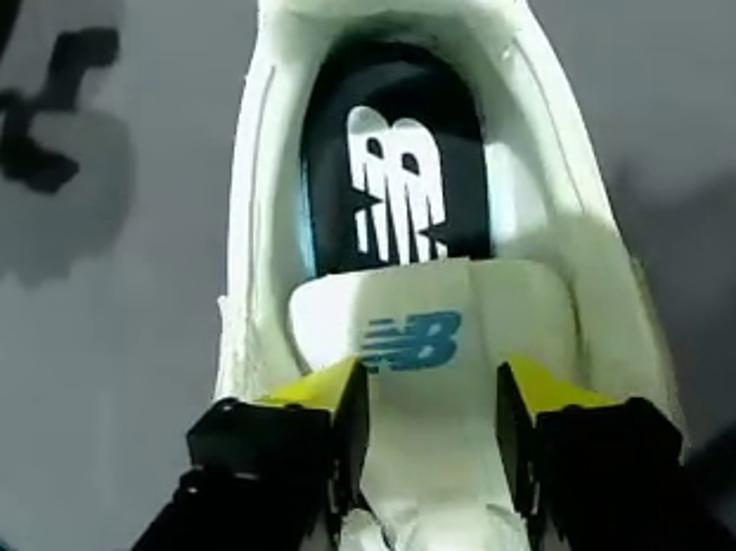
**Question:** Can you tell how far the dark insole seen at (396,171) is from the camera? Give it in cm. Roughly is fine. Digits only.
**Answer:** 13

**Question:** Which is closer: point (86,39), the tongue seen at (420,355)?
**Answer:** tongue seen at (420,355)

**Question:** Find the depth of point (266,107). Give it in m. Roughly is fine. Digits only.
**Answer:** 0.11

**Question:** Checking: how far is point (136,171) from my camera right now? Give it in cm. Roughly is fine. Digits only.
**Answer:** 22

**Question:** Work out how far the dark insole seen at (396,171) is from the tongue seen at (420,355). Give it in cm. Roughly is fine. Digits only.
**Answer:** 5

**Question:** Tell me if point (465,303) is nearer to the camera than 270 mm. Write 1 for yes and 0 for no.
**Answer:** 1

